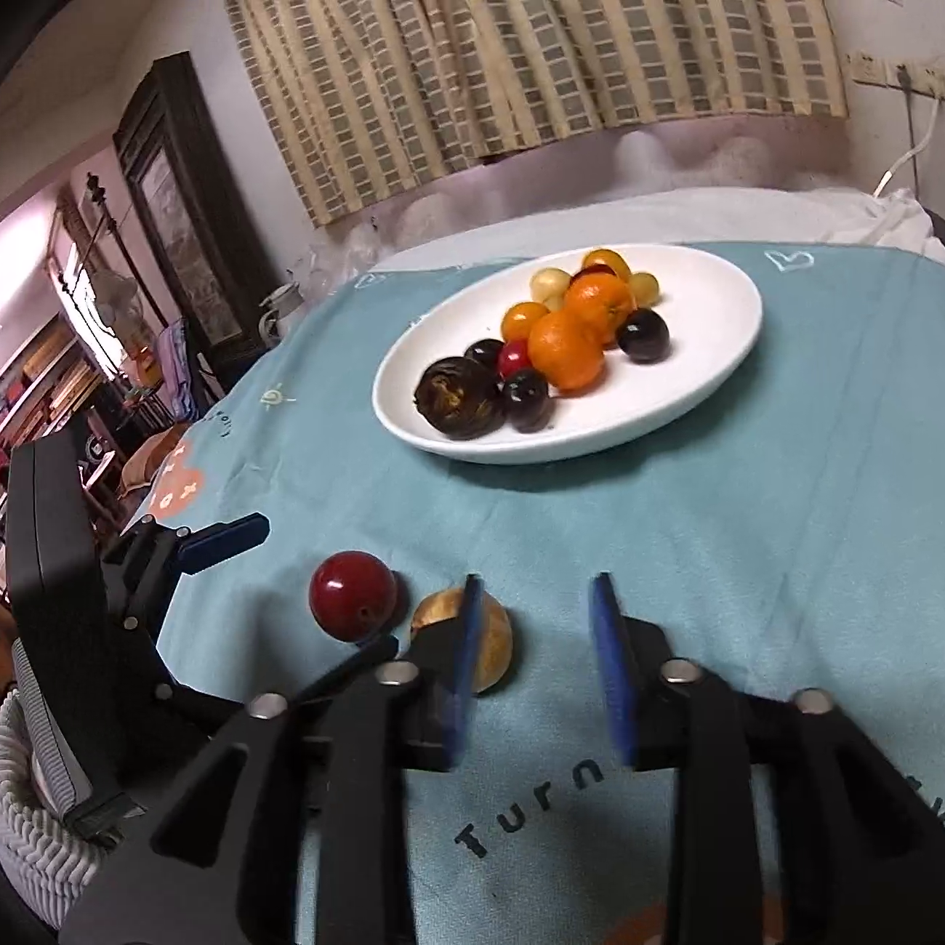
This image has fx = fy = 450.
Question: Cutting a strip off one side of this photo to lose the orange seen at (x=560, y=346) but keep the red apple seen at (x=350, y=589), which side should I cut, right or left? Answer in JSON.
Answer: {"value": "right"}

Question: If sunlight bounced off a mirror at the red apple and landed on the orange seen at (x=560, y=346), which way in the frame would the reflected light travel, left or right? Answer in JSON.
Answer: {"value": "right"}

